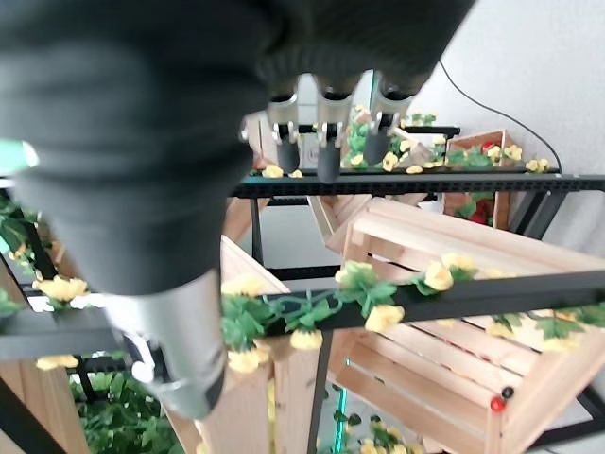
what depth is the point at (x=47, y=151) at
=> 0.055 m.
Estimate the distance from the camera to the point at (x=153, y=94).
=> 0.050 m.
Is the point at (x=59, y=222) nearer to the camera than the point at (x=496, y=381), or the other way round?
=> The point at (x=59, y=222).
Depth estimate for the point at (x=178, y=391), please.
=> 0.102 m.
From the camera, how far is the point at (x=561, y=252)?
=> 0.492 m.
From this vantage point, how far off is the point at (x=548, y=86)?
=> 0.904 m.
